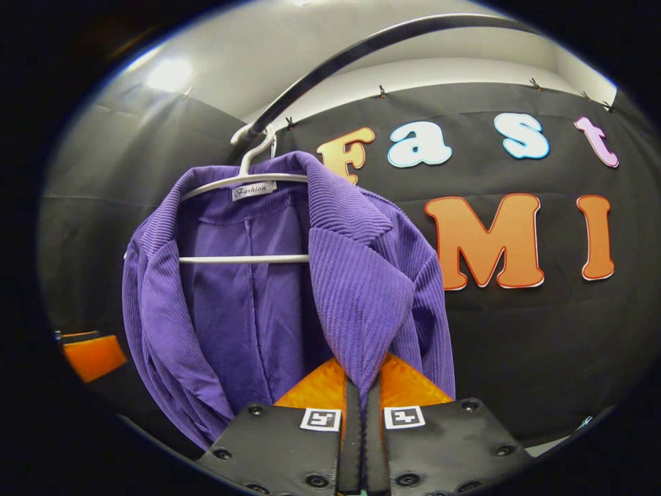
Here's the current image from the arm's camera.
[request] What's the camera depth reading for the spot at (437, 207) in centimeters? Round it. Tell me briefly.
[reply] It's 65 centimeters away.
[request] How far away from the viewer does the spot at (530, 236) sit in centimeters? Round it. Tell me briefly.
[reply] It's 45 centimeters away.
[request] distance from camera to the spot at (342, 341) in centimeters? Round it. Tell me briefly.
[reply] 11 centimeters, roughly.
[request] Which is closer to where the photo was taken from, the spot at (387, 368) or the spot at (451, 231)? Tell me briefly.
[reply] The spot at (387, 368) is in front.
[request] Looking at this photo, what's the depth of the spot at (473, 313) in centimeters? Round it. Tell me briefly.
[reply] It's roughly 54 centimeters from the lens.
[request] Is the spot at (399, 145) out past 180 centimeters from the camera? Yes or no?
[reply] No
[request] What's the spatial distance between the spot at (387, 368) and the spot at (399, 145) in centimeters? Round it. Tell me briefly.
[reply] Best guess: 90 centimeters.
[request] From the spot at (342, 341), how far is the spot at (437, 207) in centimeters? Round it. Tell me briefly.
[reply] Looks like 67 centimeters.
